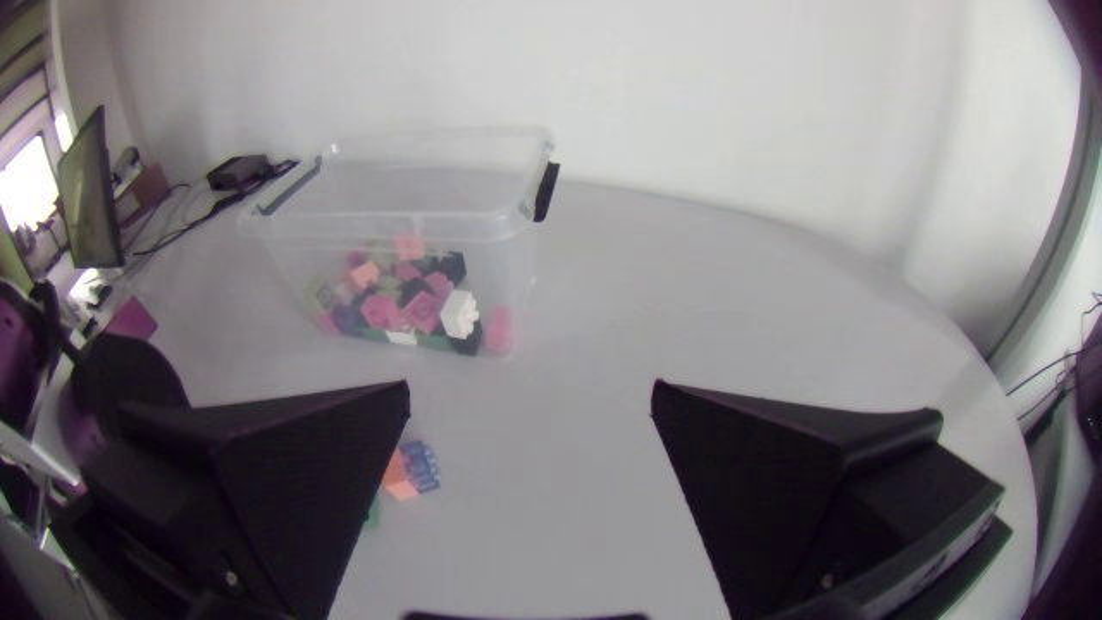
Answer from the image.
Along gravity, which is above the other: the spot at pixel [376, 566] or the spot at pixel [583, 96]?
spot at pixel [583, 96]
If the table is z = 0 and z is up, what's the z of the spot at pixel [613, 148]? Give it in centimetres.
6.5
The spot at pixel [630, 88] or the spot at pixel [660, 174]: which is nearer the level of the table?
spot at pixel [660, 174]
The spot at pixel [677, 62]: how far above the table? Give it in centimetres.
22.4
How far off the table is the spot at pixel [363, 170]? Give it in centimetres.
13.9
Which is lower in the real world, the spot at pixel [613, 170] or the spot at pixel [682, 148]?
spot at pixel [613, 170]
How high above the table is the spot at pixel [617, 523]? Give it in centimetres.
0.0
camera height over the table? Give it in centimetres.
30.5
